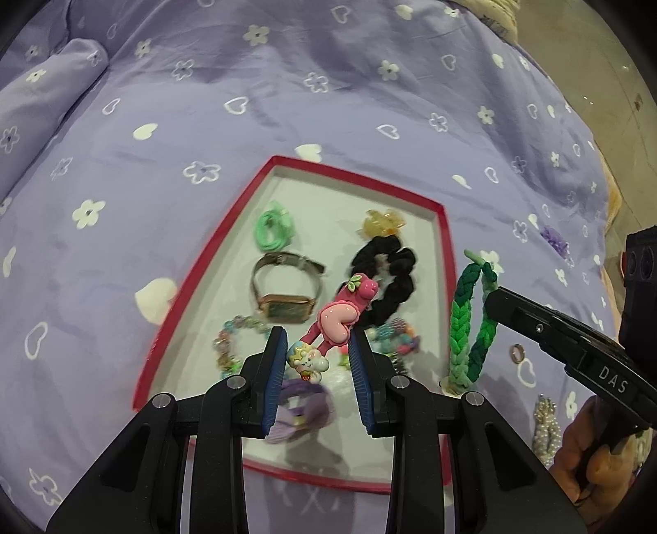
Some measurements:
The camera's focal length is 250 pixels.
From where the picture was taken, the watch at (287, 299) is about 176 mm away.
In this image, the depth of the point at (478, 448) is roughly 44 mm.
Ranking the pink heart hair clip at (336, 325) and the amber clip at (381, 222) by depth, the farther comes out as the amber clip.
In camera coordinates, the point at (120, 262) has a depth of 176 mm.
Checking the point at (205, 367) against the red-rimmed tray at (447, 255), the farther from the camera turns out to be the red-rimmed tray at (447, 255).
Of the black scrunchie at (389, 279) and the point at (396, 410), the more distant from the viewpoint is the black scrunchie at (389, 279).
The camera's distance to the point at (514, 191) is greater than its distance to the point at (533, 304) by 294 mm.
